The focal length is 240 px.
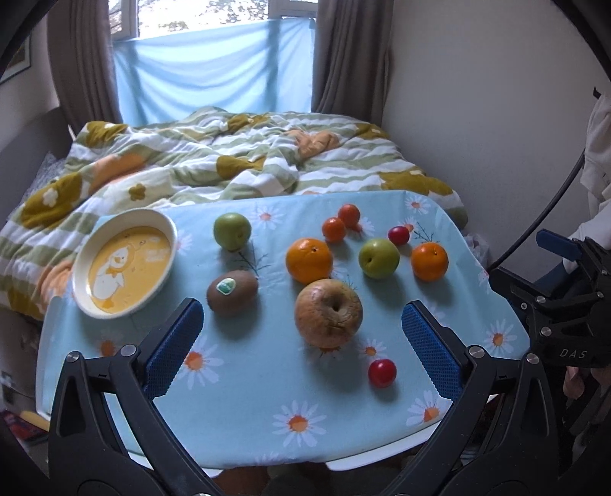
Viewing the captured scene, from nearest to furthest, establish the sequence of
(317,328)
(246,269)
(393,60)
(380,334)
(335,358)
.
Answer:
(317,328), (335,358), (380,334), (246,269), (393,60)

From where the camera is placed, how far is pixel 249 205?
0.39 meters

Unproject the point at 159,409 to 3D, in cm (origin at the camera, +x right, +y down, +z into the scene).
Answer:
(-15.6, 19.1, 16.3)

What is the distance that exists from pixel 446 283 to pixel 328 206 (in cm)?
23.4

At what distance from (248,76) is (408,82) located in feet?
3.11

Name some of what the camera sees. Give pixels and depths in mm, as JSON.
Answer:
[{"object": "stickered kiwi", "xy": [232, 292], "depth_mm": 243}, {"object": "blue daisy cloth", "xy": [244, 385], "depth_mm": 202}, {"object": "small red fruit", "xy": [382, 373], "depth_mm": 197}, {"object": "wrinkled tan apple", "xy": [328, 313], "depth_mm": 209}]

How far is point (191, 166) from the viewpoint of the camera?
2.396 feet

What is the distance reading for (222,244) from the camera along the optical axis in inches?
12.01

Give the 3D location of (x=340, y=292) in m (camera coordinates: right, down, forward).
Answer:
(0.036, 0.058, 0.225)

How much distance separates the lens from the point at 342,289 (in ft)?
0.75

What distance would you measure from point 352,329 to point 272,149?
72.5cm

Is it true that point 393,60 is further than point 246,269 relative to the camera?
Yes

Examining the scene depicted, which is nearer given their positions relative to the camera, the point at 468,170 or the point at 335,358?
the point at 335,358

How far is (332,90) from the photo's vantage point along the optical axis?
1222 millimetres

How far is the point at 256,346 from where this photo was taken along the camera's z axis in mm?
236

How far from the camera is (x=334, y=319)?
0.21 m

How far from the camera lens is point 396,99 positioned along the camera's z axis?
1.10 metres

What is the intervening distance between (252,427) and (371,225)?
33.4 centimetres
